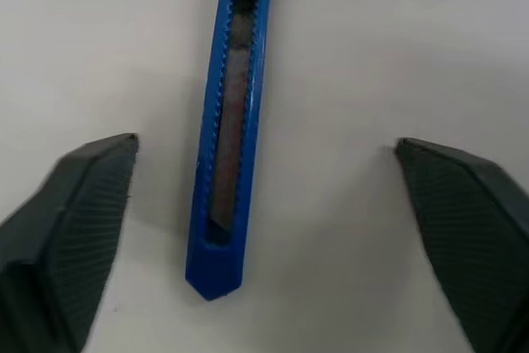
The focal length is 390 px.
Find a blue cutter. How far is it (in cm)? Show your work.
Pixel: (221, 196)
Edges: (206, 94), (260, 99)
Apparent size = √((260 − 206)² + (99 − 94)²) = 54 px
Physical size ≈ 1.4 cm
Depth = focal length × physical size / apparent size = 390 × 1.4 / 54 = 10.1 cm
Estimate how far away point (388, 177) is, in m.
0.101
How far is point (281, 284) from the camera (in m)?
0.095
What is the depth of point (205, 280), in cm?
9.3
